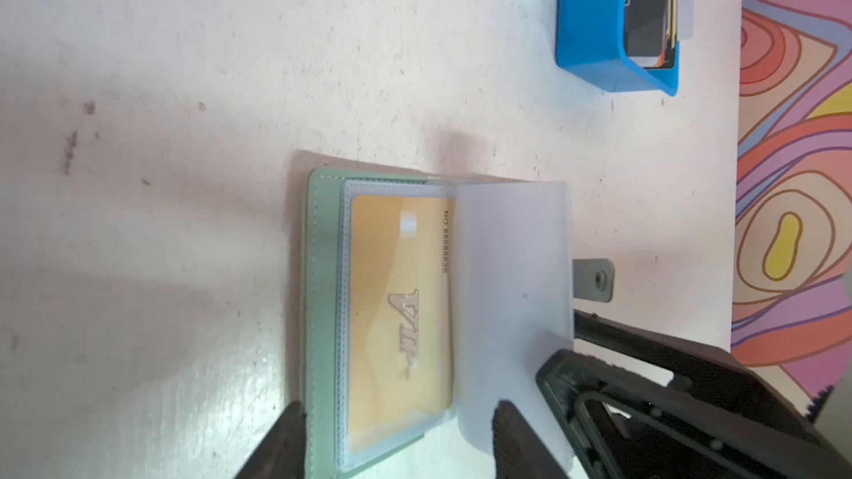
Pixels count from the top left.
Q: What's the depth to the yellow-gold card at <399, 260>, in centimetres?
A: The yellow-gold card at <399, 260> sits about 15 cm away.
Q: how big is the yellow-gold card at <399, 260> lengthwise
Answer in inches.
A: Maybe 3 in.
